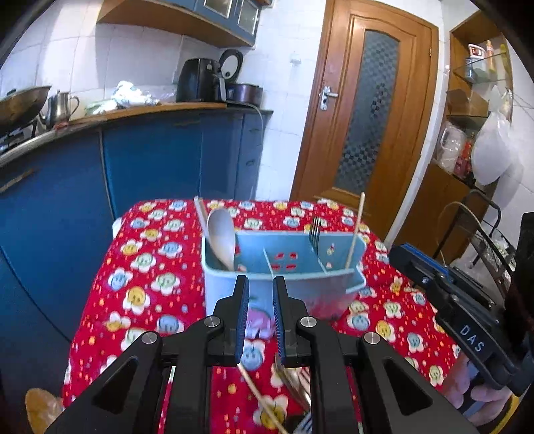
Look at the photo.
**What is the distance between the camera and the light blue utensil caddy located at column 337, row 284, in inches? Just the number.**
7.6

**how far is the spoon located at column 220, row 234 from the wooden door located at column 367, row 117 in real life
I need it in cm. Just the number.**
140.8

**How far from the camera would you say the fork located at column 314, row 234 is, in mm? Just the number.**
219

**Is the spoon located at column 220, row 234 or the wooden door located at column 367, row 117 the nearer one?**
spoon

